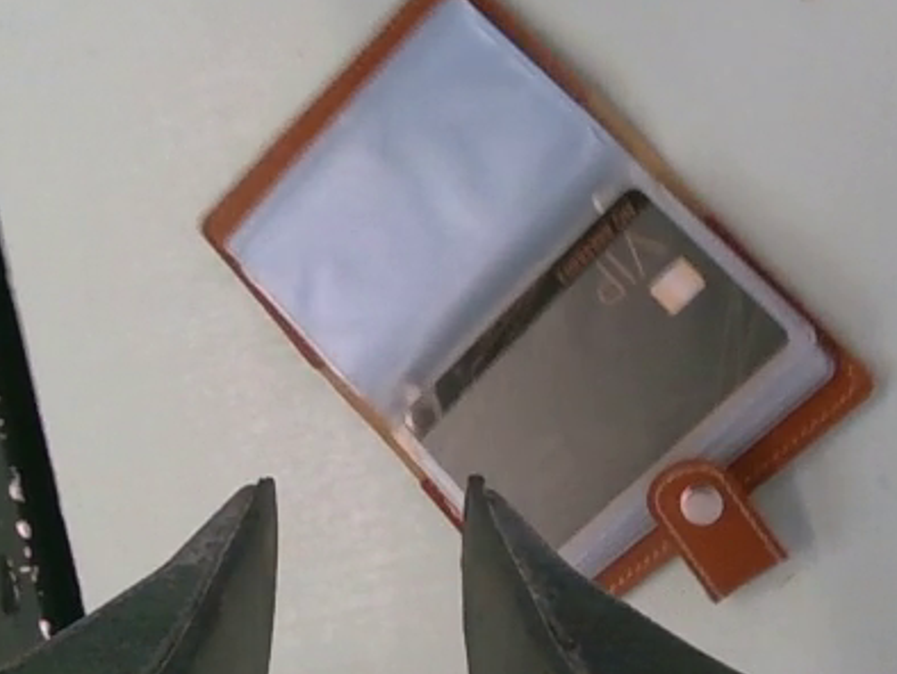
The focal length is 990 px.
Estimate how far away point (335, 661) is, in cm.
28.6
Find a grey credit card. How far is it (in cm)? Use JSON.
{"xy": [634, 338], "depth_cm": 23.9}
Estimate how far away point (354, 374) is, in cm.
27.0
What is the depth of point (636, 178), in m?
0.24
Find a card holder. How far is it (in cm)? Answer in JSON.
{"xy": [406, 201], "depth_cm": 26.2}
